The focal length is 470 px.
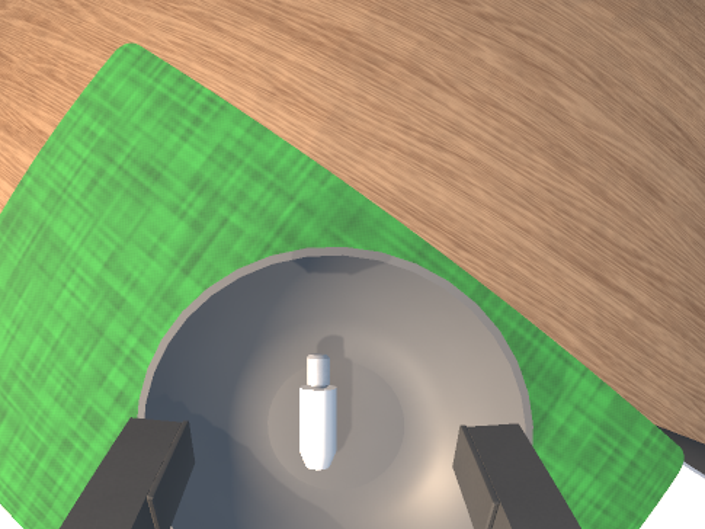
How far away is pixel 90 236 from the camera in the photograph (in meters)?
0.21

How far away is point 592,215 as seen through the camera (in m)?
1.11

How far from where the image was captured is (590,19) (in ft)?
3.82

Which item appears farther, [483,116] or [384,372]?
[483,116]

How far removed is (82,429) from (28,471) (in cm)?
5.1

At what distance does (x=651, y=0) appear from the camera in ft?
3.85

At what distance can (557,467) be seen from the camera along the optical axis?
7.88 inches

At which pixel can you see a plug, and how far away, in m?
[317, 414], 0.184 m

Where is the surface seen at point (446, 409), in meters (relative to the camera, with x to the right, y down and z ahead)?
(0.041, 0.061, 0.193)

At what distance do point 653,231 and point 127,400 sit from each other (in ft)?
4.29

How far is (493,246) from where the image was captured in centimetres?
110.9

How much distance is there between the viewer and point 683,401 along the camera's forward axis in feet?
3.51

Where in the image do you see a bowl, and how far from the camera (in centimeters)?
(387, 429), 19.9 centimeters

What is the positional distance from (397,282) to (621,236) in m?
1.17

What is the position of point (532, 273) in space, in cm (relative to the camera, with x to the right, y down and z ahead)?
(44.1, 2.3, 110.3)

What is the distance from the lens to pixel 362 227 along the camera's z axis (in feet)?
0.69

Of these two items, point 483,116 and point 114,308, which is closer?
point 114,308

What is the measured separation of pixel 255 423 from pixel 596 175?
1.19 m
